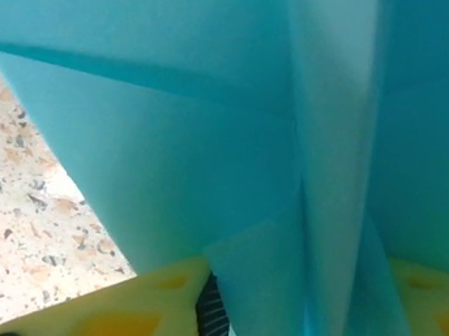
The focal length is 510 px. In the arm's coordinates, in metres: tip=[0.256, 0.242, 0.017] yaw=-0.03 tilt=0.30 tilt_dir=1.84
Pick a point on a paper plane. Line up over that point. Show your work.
Paper plane: pixel (324, 37)
Spot straight below the gripper: (295, 281)
Error right in the picture ≈ 0.006 m
Error up in the picture ≈ 0.045 m
Picture right, in the arm's axes = (cos(yaw), sin(yaw)) = (cos(-0.03), sin(-0.03)) = (1.000, -0.030)
Picture up, in the arm's axes = (-sin(yaw), cos(yaw)) = (0.030, 1.000)
Move = error right × picture right + error up × picture up = 0.006 × (1.000, -0.030) + 0.045 × (0.030, 1.000) = (0.007, 0.045) m
Goal = tip + move = (0.256, 0.242) + (0.007, 0.045) = (0.263, 0.287) m
Length of the move = √(0.007² + 0.045²) = 0.046 m
Lined up already (within 0.02 m)? 0.046 ≥ 0.02, so no
